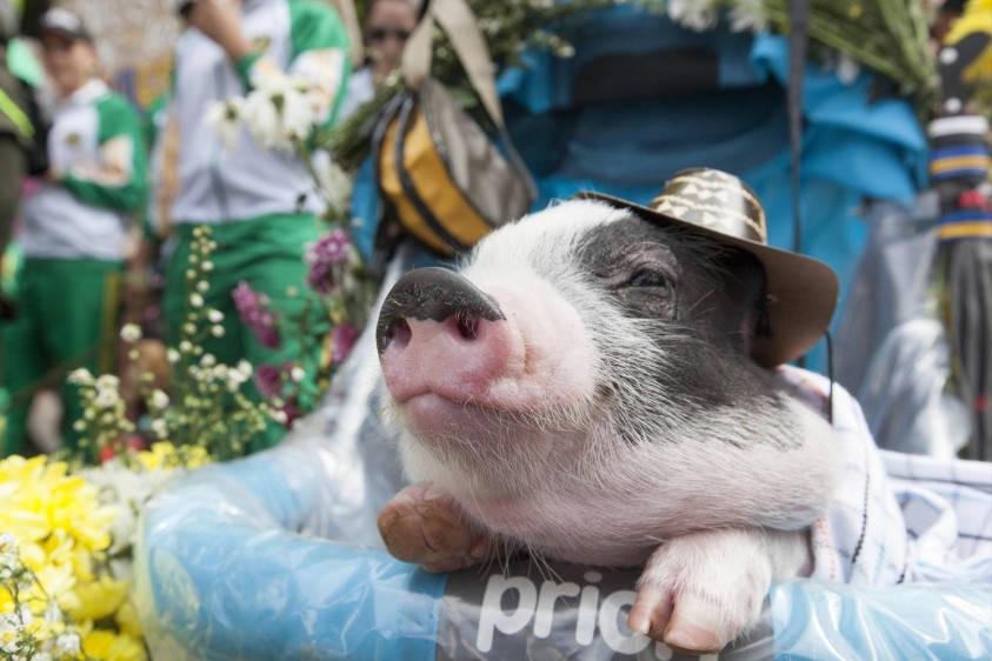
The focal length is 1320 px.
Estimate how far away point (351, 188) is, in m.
3.112
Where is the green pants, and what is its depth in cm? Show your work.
Location: (250, 265)
Opposite edges: (250, 448), (252, 220)
Apparent span = sqrt((252 - 250)^2 + (448 - 220)^2) = 228 px
Actual span: about 62.1 cm
Depth = focal length * actual span / apparent span = 1320 * 62.1 / 228 = 359.5 cm
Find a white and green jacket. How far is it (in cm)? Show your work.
Location: (87, 178)
Opposite edges: (68, 258), (111, 91)
Apparent span = sqrt((111 - 68)^2 + (258 - 91)^2) = 172 px
Actual span: about 57.9 cm
Depth = focal length * actual span / apparent span = 1320 * 57.9 / 172 = 444.3 cm
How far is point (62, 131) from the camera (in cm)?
442.7
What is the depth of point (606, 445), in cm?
161.0
